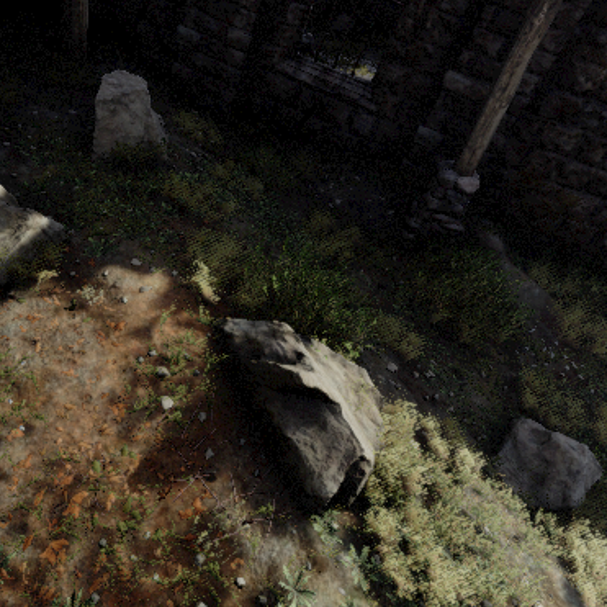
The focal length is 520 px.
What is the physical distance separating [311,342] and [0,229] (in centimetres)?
322

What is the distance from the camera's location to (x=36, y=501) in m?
3.43

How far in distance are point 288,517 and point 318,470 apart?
0.40 metres

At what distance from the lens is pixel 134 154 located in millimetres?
6671

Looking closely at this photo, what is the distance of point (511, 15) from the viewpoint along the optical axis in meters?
8.27

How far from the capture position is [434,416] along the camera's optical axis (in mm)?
5571

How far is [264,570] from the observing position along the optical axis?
374 cm

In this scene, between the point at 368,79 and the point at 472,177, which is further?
the point at 368,79

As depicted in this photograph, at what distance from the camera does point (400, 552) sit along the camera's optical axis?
4.15m

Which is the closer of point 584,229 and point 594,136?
point 594,136

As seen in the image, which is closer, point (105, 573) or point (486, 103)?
point (105, 573)

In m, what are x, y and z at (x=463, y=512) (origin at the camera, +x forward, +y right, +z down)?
(4.99, 1.35, 1.82)

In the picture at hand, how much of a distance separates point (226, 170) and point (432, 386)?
13.3ft

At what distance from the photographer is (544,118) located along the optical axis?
9376mm

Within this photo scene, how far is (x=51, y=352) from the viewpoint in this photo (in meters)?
4.24

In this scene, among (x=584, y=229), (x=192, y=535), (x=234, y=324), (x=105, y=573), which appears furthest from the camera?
(x=584, y=229)

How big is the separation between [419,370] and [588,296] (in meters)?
4.34

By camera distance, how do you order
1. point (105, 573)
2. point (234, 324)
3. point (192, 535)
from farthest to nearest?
point (234, 324), point (192, 535), point (105, 573)

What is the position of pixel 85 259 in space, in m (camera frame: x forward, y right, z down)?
(5.10, -2.25, -0.46)

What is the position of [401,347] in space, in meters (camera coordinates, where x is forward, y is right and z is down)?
(6.80, 1.15, 0.53)

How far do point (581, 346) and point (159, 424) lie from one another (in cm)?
661

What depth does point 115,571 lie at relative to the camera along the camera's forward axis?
3290 millimetres

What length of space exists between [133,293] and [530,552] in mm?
4208
